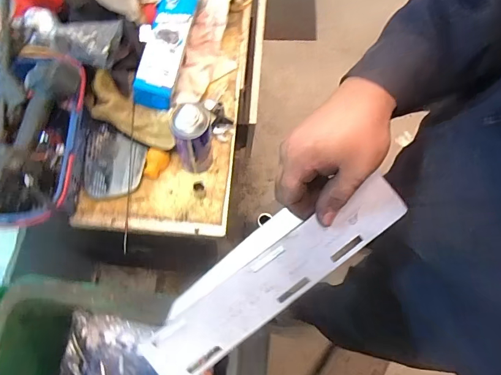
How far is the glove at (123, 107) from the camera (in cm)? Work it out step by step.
Edge pixels: (90, 88), (174, 143)
Physical span ≈ 20.1 cm
Apparent span = √((174 − 90)² + (143 − 88)²) = 100 px
Focal length ≈ 380 px
Distance = focal length × physical span / apparent span = 380 × 20.1 / 100 = 76.4 cm
